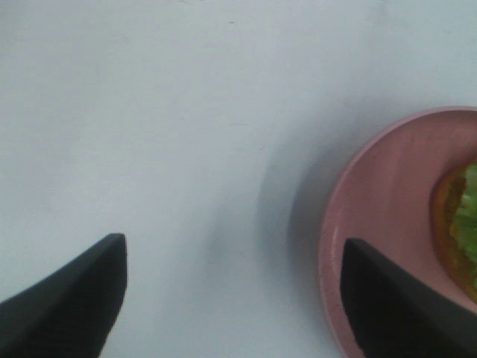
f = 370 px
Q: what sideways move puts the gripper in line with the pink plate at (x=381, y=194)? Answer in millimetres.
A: right 100 millimetres
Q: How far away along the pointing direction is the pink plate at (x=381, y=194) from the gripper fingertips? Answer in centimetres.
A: 12.8 centimetres
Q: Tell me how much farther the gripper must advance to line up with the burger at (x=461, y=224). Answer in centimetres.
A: 9.2 centimetres
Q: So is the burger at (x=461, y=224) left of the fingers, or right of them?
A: right
